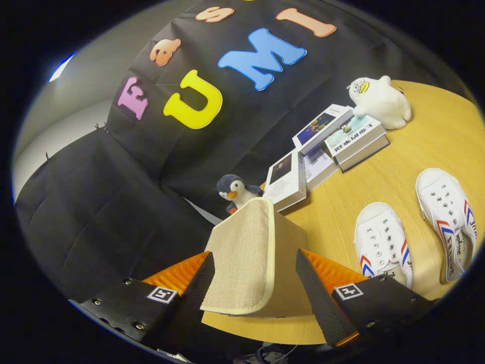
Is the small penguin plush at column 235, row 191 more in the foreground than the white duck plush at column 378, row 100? No.
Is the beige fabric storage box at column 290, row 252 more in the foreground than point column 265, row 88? Yes.
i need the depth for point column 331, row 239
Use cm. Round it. Approximately 31 centimeters.
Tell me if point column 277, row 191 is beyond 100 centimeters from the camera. No.
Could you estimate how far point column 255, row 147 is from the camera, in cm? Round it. Its depth is about 88 centimeters.
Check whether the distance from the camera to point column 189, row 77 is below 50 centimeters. No.
